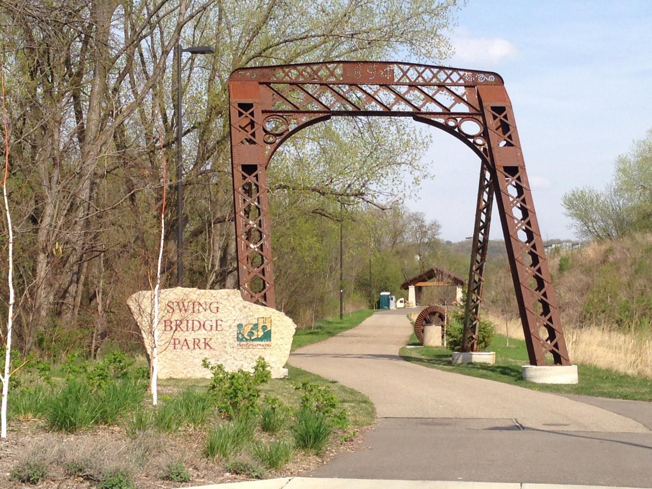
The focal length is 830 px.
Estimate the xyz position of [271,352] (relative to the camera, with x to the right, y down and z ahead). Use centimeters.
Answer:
(-106, 210, 1619)

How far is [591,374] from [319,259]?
23.4m

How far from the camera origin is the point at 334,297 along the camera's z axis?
237 ft

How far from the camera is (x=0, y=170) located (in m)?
15.1

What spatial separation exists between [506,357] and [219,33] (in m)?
14.3

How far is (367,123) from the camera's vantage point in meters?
28.6

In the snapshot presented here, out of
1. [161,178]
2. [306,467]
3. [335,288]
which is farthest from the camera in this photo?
[335,288]

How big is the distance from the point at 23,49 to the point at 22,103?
1.45 metres

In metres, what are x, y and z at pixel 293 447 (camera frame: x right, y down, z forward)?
(-0.35, 2.17, 8.87)

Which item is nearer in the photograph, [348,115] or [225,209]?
[348,115]

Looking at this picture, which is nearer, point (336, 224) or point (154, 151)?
point (154, 151)

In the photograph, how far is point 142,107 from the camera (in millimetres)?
25641

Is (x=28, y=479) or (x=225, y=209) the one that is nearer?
(x=28, y=479)

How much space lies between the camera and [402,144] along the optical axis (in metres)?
30.2

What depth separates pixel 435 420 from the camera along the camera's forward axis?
1197 cm

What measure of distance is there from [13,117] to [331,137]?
13179 millimetres

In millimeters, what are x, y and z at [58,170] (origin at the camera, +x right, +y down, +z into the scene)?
(-6130, -1686, 19000)

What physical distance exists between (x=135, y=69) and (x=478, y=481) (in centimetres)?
2238

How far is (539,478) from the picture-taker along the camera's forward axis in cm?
791

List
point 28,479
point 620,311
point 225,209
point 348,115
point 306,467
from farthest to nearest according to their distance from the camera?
1. point 620,311
2. point 225,209
3. point 348,115
4. point 306,467
5. point 28,479

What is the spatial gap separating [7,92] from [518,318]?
33802mm

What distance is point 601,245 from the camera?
184 ft

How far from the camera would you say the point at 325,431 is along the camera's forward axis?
9.15 m
